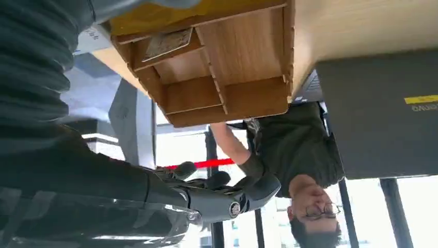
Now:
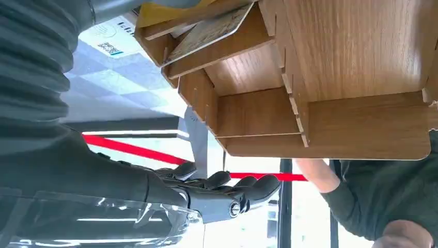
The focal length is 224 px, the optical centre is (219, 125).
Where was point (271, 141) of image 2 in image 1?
[204, 113]
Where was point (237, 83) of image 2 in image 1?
[177, 74]
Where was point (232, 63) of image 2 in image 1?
[173, 61]
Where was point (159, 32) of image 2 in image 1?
[130, 40]
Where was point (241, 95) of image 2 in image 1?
[179, 83]
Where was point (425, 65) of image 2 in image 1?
[281, 62]
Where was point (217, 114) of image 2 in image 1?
[163, 97]
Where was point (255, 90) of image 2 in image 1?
[190, 79]
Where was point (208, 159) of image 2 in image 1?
[139, 155]
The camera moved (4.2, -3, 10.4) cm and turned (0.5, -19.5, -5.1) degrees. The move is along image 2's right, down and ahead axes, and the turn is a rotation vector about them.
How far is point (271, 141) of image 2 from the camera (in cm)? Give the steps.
Same point in image 1: (204, 113)
Lens distortion: small
With the camera's turn undone = (204, 113) rotated by (-0.5, 19.5, 5.1) degrees = (283, 117)
Disparity in y = 117 − 141 = -24 px
Pixels from centre = 117 − 125 = -8 px
Depth = (focal length × move down − pixels from centre × move ahead) / disparity = (224 × (-3) − (-8) × 10.4) / (-24) = (-672 − (-83.2)) / (-24) = -588.8 / (-24) = 24.5 cm
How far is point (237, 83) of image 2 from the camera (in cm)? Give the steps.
Same point in image 1: (177, 74)
Lens distortion: small
With the camera's turn undone = (177, 74) rotated by (-0.5, 19.5, 5.1) degrees = (259, 76)
Disparity in x = 259 − 237 = 22 px
Pixels from centre = 259 − 219 = 40 px
Depth = (focal length × move right − pixels from centre × move ahead) / disparity = (224 × 4.2 − 40 × 10.4) / 22 = (940.8 − 416) / 22 = 524.8 / 22 = 23.9 cm
